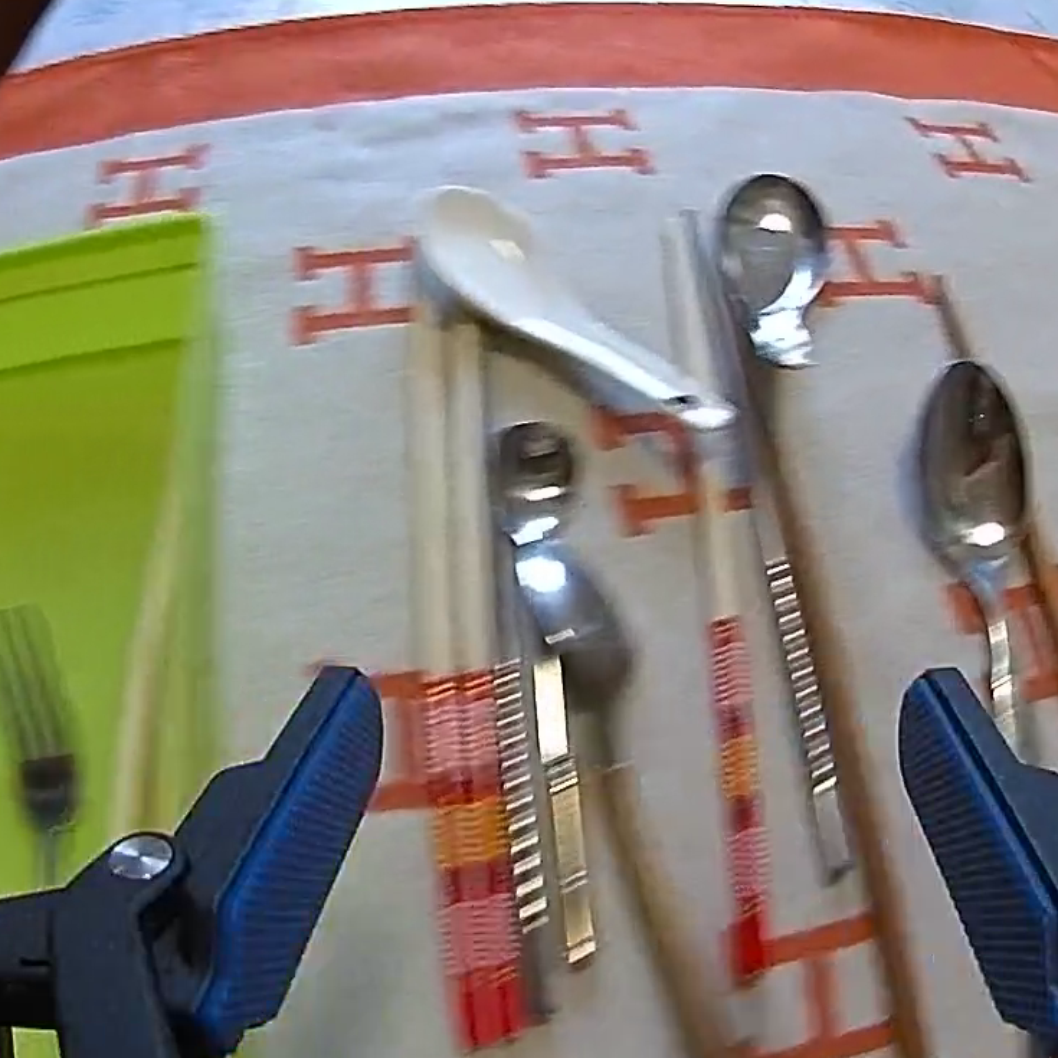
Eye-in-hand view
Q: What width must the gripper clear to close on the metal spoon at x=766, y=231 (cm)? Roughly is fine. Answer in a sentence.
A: To fit around the metal spoon at x=766, y=231, the fingers should spread 4 centimeters.
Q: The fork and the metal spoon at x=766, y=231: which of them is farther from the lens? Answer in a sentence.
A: Out of the fork and the metal spoon at x=766, y=231, the one further from the camera is the metal spoon.
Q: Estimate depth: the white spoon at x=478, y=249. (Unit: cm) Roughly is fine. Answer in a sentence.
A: The estimated depth of the white spoon at x=478, y=249 from the camera is 28 centimeters.
